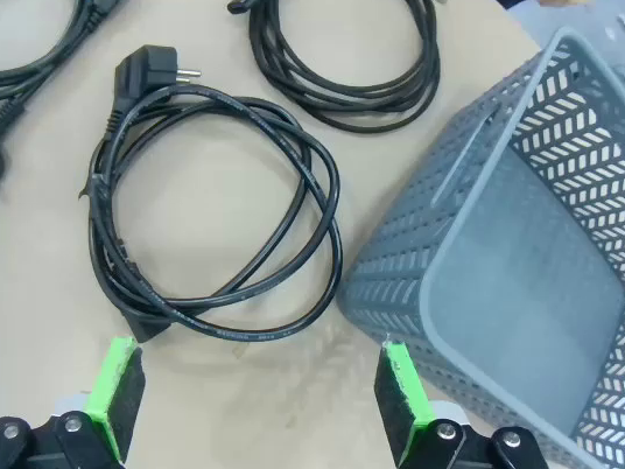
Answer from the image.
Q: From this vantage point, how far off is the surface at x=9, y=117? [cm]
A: 21.9 centimetres
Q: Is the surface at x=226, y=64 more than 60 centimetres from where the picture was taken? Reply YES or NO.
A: NO
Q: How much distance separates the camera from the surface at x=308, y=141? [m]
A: 0.275 metres
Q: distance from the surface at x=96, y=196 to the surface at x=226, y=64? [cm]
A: 12.9 centimetres
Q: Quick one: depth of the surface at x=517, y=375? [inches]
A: 12.2 inches
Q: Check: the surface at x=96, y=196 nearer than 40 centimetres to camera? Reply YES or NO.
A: YES
